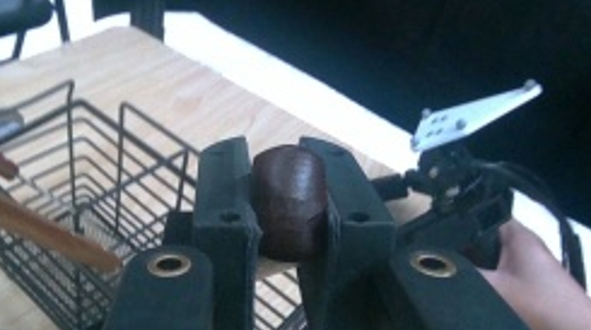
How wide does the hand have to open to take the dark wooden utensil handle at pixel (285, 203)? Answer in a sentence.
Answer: The physical width of the dark wooden utensil handle at pixel (285, 203) comes out to 1.2 cm.
